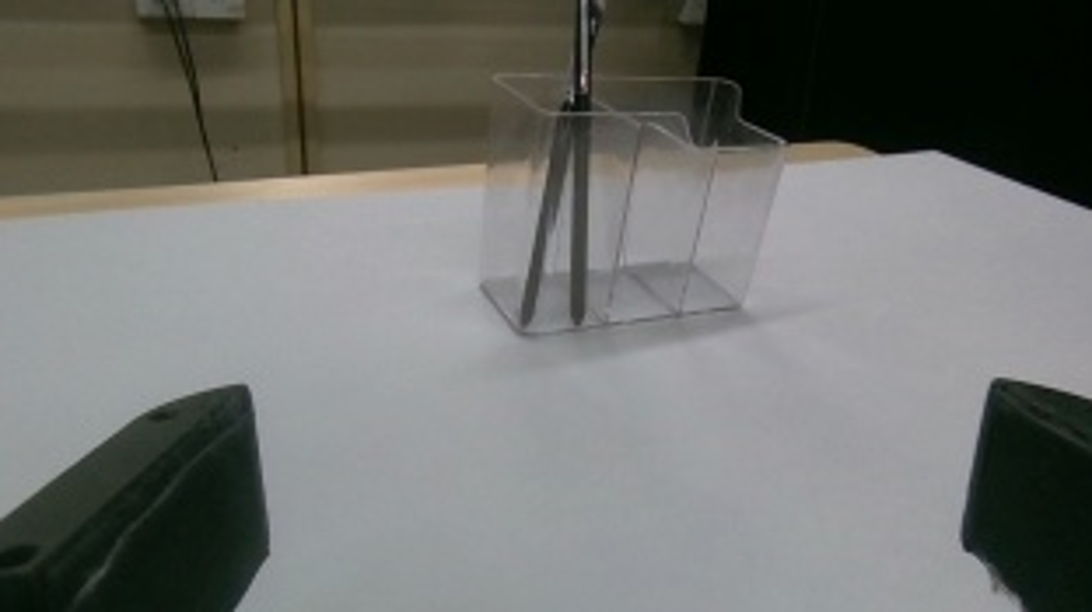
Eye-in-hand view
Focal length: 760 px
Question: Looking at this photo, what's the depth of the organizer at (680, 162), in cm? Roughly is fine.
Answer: About 32 centimetres from the camera.

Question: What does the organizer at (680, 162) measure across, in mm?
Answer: 132 millimetres

